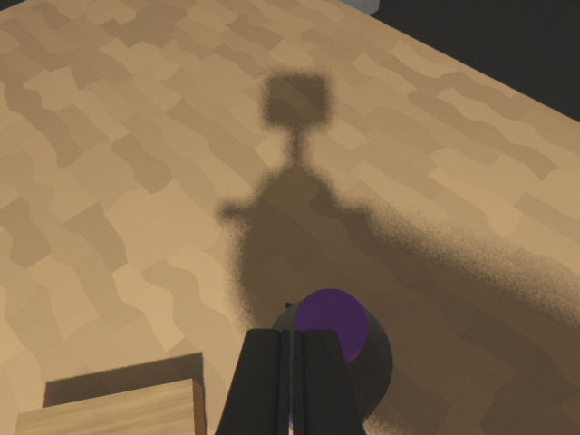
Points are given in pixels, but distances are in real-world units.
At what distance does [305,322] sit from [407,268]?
0.694ft

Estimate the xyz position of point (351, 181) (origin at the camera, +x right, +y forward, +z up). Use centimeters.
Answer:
(6.2, 41.1, 3.6)

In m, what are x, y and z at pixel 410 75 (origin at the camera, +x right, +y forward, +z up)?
(0.146, 0.496, 0.173)

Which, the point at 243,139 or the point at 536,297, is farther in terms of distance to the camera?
the point at 243,139

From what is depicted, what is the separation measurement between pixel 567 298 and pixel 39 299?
0.45 metres

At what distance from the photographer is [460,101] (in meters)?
0.47

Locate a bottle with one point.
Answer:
(352,337)

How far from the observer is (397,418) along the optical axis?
0.958 feet

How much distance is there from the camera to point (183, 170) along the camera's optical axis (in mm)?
431

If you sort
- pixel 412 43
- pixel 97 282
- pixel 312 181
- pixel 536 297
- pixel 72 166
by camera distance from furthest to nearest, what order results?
pixel 412 43
pixel 72 166
pixel 312 181
pixel 97 282
pixel 536 297

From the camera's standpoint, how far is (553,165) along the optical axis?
0.41m

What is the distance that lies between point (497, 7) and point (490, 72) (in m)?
0.52

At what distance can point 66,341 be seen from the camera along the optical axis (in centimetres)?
33.5

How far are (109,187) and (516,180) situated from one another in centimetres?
41.1

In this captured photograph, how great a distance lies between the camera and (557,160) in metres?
0.41

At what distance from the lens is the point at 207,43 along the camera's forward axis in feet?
1.82

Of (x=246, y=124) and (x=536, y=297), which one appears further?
(x=246, y=124)

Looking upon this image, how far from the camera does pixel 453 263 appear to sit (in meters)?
0.36
